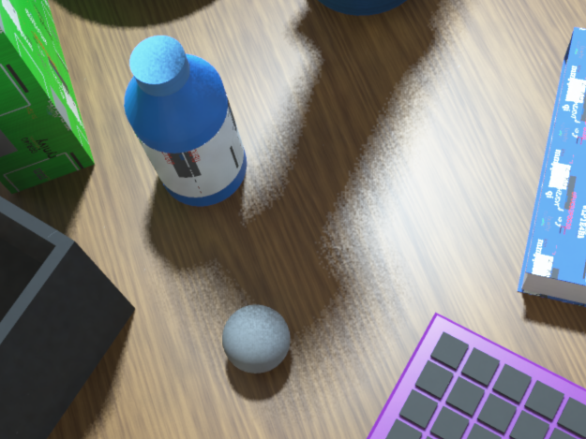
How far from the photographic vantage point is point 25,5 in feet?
1.808

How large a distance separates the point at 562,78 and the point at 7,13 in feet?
1.139

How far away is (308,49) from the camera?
2.027 feet

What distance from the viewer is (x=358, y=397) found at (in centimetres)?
52.4

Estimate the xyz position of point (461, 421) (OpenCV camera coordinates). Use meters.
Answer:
(0.093, 0.111, 0.497)

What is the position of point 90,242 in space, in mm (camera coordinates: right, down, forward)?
(-132, 15, 578)

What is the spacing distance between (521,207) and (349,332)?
13.3 centimetres

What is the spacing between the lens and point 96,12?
64.7 cm

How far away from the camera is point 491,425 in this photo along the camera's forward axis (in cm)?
49.5

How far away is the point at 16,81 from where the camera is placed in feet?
1.618

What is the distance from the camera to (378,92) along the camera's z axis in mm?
600

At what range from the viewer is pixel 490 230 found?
0.555 m

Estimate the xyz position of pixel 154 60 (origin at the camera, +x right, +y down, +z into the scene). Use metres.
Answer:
(-0.073, -0.084, 0.471)

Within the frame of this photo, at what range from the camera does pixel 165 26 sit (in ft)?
2.089
